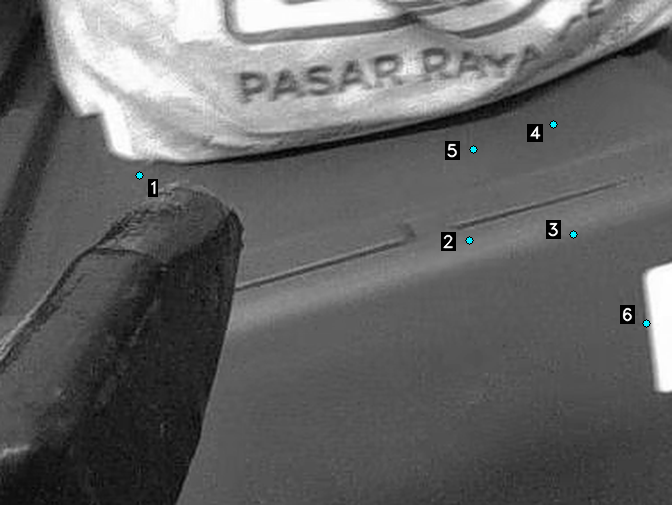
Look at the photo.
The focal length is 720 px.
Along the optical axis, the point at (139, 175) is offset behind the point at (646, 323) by 9 cm.
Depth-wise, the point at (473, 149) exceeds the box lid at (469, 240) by 7 cm.
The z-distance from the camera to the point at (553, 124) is 33 cm.
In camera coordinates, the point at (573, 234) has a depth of 25 cm.
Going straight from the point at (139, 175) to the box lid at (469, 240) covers 18 cm.
